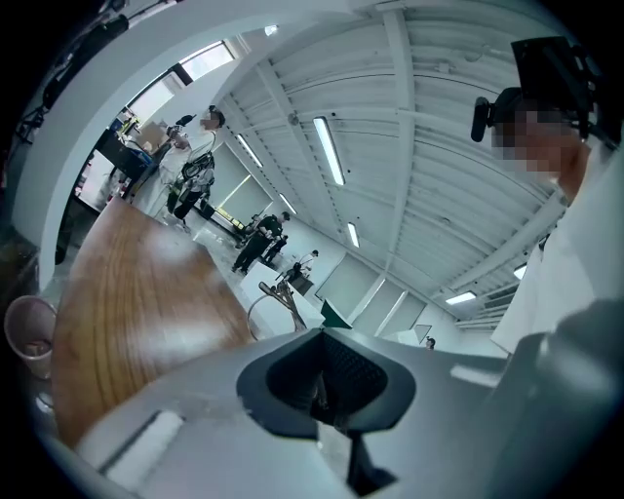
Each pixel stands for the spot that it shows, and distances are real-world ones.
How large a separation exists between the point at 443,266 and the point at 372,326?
2.553m

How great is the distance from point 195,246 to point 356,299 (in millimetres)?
4259

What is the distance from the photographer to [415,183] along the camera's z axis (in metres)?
1.776

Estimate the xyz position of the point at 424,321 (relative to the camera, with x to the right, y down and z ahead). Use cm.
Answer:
(308.9, 197.6, 343.3)

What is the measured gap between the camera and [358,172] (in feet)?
7.919

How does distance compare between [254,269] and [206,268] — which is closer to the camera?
[206,268]

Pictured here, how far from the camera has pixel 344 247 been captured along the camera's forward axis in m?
4.600

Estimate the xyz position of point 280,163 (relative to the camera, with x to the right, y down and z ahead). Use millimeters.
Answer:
(-1063, -2615, 3859)

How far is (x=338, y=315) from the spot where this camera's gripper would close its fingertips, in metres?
4.344

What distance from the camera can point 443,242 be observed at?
2.228 meters

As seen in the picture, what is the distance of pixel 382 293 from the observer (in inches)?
164.33

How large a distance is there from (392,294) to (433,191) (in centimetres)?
331.1

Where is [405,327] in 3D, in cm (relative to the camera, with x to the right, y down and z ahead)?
(260.4, 223.5, 367.8)

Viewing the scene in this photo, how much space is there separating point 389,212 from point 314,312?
238.5 centimetres

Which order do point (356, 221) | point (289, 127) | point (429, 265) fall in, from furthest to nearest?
point (356, 221) > point (429, 265) > point (289, 127)

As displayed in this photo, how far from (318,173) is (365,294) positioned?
11.623 ft

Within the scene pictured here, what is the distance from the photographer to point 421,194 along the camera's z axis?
1856 mm

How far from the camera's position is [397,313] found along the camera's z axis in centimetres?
387.3

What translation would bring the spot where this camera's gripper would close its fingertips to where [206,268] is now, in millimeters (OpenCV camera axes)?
(-553, 27, 515)

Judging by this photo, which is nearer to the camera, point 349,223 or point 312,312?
point 312,312

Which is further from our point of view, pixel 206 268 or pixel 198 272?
pixel 206 268

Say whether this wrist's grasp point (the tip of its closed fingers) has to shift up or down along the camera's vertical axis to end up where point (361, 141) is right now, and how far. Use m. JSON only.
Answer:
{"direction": "up", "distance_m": 1.662}

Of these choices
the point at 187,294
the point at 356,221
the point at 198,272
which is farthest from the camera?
the point at 356,221

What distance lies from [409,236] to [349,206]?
158.7 centimetres

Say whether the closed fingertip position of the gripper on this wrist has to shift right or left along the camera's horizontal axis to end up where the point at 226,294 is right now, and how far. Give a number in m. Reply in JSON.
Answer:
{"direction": "left", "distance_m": 0.409}

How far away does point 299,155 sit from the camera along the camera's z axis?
3.003 m

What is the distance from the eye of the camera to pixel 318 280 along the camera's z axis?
4.460 meters
